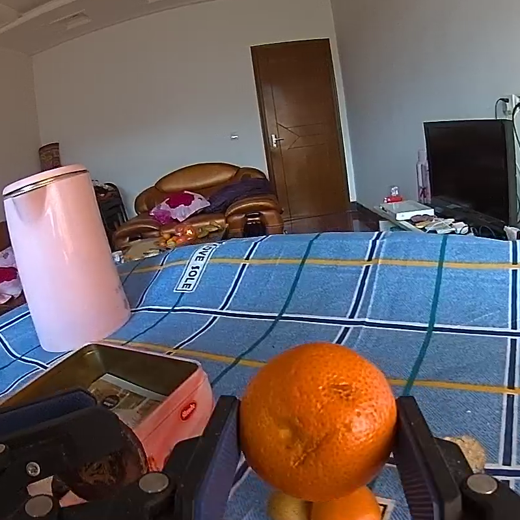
**Question:** If we moved the tall pink-white container seen at (x=68, y=273) instead of the camera, which way sideways would it need to go to be horizontally centred in the photo?
**Answer:** right

**Question:** Please state how far the tall pink-white container seen at (x=68, y=273) has to travel left/right, up/down and forward/back, in directions relative to the camera, to get to the orange seen at (x=317, y=410). [m]
**Answer:** right: 0.290, then down: 0.062, then back: 0.307

**Question:** With fingers that open to 0.086 m, is the orange seen at (x=317, y=410) narrow enough for the gripper to close around it?
**Answer:** Yes

